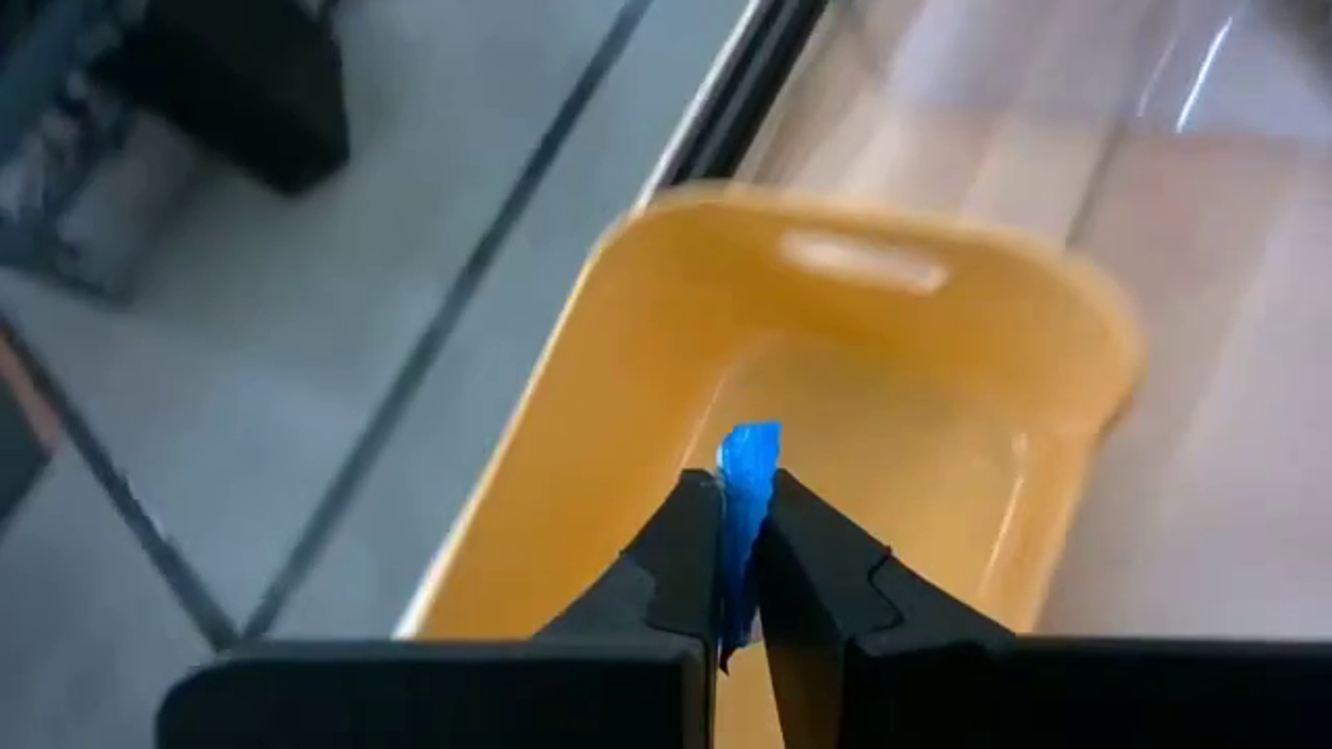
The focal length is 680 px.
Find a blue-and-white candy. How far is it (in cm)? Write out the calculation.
Position in the image: (744, 500)
Edges: (734, 650), (750, 424)
Apparent size = sqrt((750 - 734)^2 + (650 - 424)^2) = 227 px
True size: about 3.1 cm
Depth = focal length * true size / apparent size = 680 * 3.1 / 227 = 9.3 cm
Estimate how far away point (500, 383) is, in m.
1.41
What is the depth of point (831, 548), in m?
0.08
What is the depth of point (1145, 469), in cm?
19.3
